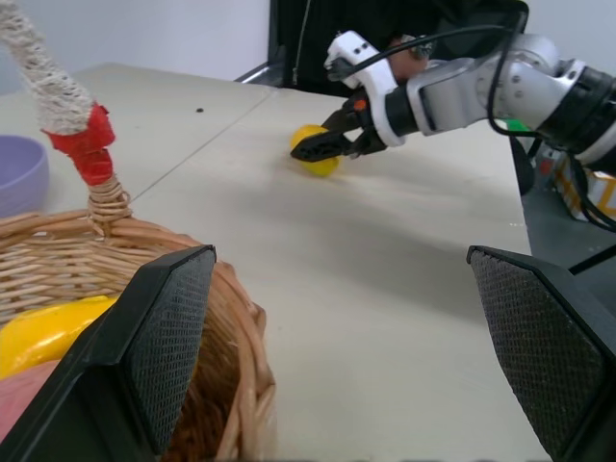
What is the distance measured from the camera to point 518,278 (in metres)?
0.081

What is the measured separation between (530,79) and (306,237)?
8.72 inches

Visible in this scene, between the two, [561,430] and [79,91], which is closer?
[561,430]

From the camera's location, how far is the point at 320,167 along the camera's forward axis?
16.95 inches

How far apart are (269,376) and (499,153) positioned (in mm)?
497

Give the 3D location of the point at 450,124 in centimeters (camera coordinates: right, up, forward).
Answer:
(12.8, 9.9, 34.1)

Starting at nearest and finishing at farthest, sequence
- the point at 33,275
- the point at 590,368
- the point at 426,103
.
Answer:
the point at 590,368 < the point at 33,275 < the point at 426,103

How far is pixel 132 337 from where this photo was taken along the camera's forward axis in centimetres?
6.1

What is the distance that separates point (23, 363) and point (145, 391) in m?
0.157

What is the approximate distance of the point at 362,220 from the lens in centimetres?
37.5

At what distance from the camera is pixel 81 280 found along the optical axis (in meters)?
0.220

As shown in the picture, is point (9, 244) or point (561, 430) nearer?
point (561, 430)

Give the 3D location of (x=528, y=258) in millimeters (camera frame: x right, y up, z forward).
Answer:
(48, -5, 82)

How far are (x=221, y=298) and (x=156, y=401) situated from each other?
0.097 m

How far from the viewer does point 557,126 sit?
29.7 centimetres

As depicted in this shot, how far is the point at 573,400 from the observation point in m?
0.063

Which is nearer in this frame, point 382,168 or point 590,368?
point 590,368

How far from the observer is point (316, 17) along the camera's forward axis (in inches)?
32.40

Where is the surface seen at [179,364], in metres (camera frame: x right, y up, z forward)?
(-0.026, -0.027, 0.077)

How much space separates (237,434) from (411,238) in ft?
0.906

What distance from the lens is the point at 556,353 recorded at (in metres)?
0.068

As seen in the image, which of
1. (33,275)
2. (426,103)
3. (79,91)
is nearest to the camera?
(79,91)

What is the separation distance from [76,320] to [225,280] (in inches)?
3.24
